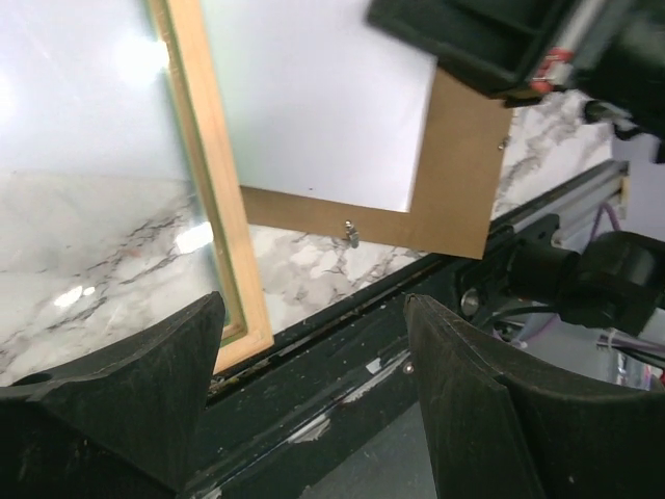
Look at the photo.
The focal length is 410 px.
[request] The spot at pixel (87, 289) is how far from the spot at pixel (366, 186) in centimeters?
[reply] 15.8 centimetres
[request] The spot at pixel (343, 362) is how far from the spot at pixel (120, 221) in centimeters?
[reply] 20.6 centimetres
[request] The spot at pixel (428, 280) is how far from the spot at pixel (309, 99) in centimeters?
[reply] 23.4 centimetres
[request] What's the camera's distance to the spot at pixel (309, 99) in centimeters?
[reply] 20.7 centimetres
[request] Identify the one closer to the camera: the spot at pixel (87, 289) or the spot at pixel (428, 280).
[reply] the spot at pixel (87, 289)
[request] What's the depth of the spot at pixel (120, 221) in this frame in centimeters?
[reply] 21.8 centimetres
